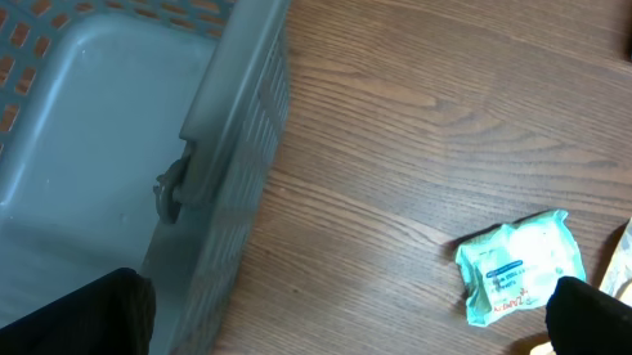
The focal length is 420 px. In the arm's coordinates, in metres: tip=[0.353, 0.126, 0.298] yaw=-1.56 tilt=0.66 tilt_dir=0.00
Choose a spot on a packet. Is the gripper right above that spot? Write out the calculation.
Packet: pixel (515, 260)
Where the gripper would land: (341, 248)
Gap right in the picture ≈ 0.154 m
Gap up in the picture ≈ -0.009 m
Picture right, in the arm's axes = (cos(yaw), sin(yaw)) = (cos(-1.56), sin(-1.56)) = (0.011, -1.000)
Picture up, in the arm's axes = (-sin(yaw), cos(yaw)) = (1.000, 0.011)
Move = gap right × picture right + gap up × picture up = 0.154 × (0.011, -1.000) + (-0.009) × (1.000, 0.011) = (-0.007, -0.154) m
New position = tip + move = (0.353, 0.126) + (-0.007, -0.154) = (0.346, -0.028) m
Length of the move = √((-0.007)² + (-0.154)²) = 0.154 m
Lined up (within 0.02 m)? 0.154 ≥ 0.02, so no
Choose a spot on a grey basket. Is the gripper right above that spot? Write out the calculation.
Grey basket: pixel (92, 57)
Where the gripper would land: (341, 248)
Gap right in the picture ≈ -0.241 m
Gap up in the picture ≈ 0.177 m
Picture right, in the arm's axes = (cos(yaw), sin(yaw)) = (cos(-1.56), sin(-1.56)) = (0.011, -1.000)
Picture up, in the arm's axes = (-sin(yaw), cos(yaw)) = (1.000, 0.011)
Move = gap right × picture right + gap up × picture up = -0.241 × (0.011, -1.000) + 0.177 × (1.000, 0.011) = (0.174, 0.243) m
New position = tip + move = (0.353, 0.126) + (0.174, 0.243) = (0.527, 0.369) m
Length of the move = √(0.174² + 0.243²) = 0.299 m
Lined up (within 0.02 m)? 0.299 ≥ 0.02, so no
